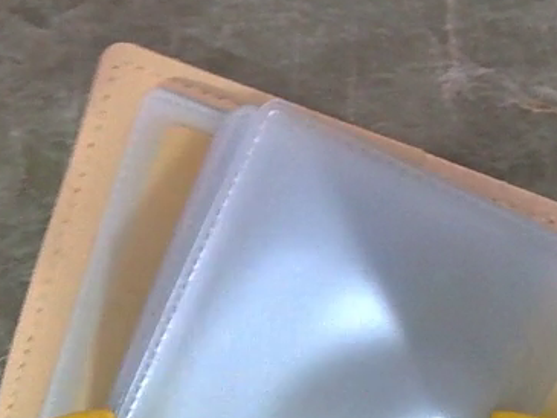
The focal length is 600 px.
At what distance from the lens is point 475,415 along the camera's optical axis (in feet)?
0.30

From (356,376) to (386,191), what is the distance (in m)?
0.03

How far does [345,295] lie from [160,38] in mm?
59

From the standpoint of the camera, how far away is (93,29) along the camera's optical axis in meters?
0.12

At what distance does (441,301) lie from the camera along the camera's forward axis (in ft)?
0.30

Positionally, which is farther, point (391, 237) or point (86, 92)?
point (86, 92)

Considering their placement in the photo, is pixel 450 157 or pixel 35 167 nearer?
pixel 450 157

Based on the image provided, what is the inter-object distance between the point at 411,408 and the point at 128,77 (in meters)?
0.08

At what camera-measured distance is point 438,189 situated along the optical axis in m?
0.09

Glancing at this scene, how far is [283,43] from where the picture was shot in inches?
4.14

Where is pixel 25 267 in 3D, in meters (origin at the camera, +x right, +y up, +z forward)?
(-0.052, -0.012, 0.123)

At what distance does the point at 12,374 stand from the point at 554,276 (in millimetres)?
106

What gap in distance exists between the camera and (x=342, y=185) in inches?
3.60

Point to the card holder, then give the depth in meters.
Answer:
(58,269), 0.120 meters

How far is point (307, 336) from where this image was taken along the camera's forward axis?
0.311 feet

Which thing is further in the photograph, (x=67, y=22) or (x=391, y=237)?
(x=67, y=22)

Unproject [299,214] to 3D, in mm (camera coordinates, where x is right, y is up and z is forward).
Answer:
(3, -1, 93)

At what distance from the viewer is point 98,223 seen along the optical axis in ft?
0.38
